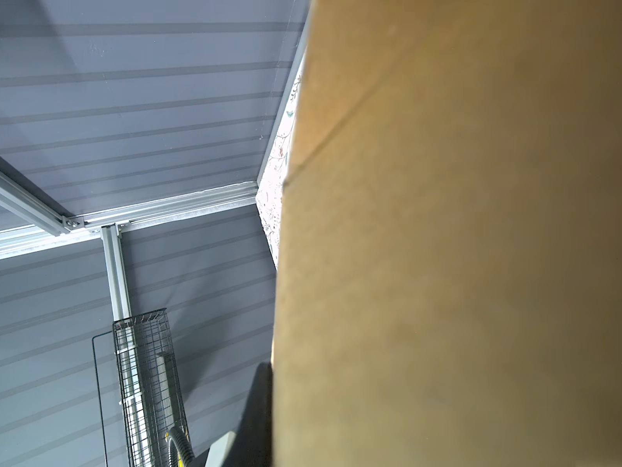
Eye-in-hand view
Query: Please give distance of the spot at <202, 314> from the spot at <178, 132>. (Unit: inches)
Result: 15.5 inches
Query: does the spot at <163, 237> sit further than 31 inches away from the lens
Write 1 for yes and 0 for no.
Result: 0
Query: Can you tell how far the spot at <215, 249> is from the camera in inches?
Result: 26.1 inches
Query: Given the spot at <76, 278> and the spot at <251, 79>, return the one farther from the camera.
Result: the spot at <76, 278>
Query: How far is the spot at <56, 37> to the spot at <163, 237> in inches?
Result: 17.7 inches
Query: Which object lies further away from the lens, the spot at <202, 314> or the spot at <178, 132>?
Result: the spot at <202, 314>
